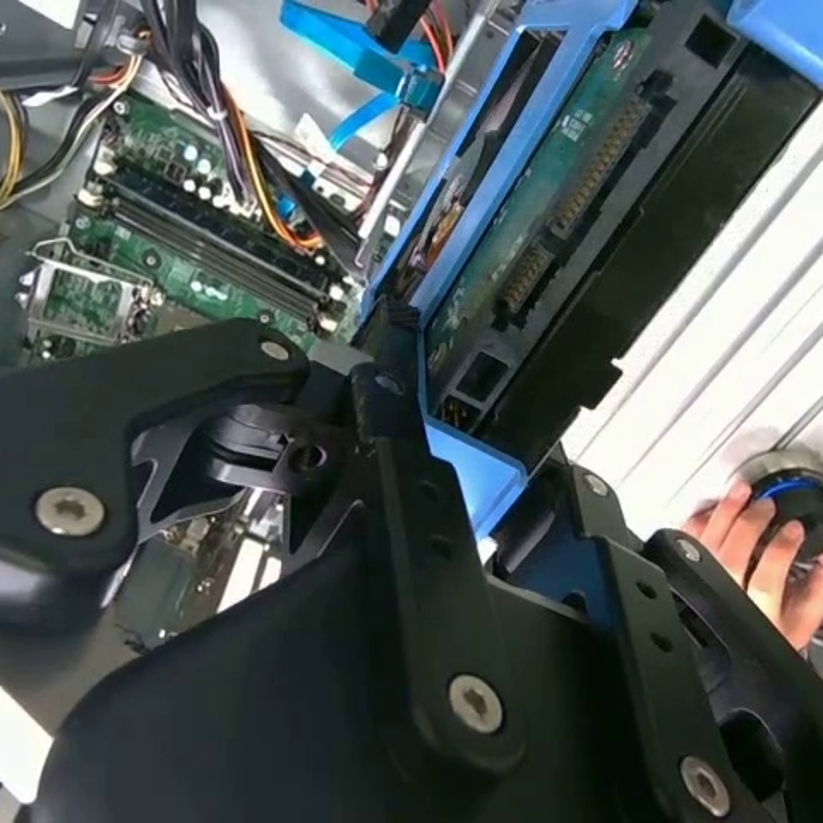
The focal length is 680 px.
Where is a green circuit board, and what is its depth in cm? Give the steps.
Position in the image: (561, 155)
Edges: (472, 320), (647, 36)
Size in pixels = sqrt((647 - 472)^2 + (320 - 36)^2) = 334 px
Real size: about 5.5 cm
Distance from the camera = focal length * real size / size in pixels = 680 * 5.5 / 334 = 11.2 cm
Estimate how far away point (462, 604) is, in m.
0.077
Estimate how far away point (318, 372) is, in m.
0.119
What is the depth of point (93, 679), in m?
0.066
